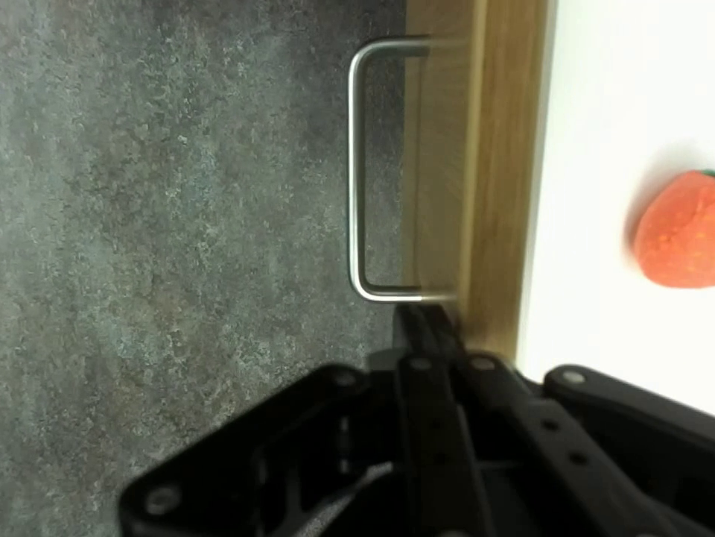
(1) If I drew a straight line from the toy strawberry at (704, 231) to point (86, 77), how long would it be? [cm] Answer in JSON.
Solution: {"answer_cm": 101.7}
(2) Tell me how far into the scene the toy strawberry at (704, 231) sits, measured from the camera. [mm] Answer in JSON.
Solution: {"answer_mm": 245}
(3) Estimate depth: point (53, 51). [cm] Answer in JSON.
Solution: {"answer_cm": 94.7}
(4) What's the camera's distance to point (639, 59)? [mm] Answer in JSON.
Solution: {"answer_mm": 262}
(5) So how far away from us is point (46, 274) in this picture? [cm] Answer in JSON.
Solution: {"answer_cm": 108.2}
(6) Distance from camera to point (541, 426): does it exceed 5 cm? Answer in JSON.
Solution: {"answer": true}
